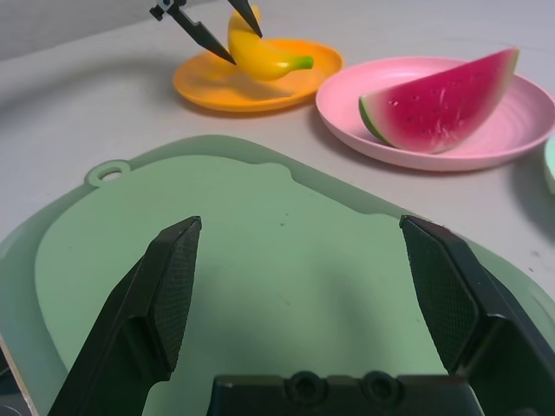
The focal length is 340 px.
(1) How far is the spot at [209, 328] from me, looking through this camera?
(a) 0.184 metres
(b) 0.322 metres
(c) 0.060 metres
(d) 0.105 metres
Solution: a
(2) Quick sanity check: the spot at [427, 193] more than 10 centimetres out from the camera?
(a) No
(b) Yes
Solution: b
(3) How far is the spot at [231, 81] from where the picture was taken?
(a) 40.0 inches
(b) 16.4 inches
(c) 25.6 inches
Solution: b
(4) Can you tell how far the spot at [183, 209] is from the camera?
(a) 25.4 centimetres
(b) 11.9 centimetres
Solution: a
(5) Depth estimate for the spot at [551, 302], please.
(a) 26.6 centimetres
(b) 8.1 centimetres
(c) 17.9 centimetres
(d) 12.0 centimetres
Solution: c
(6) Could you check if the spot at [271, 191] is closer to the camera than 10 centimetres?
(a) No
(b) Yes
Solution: a
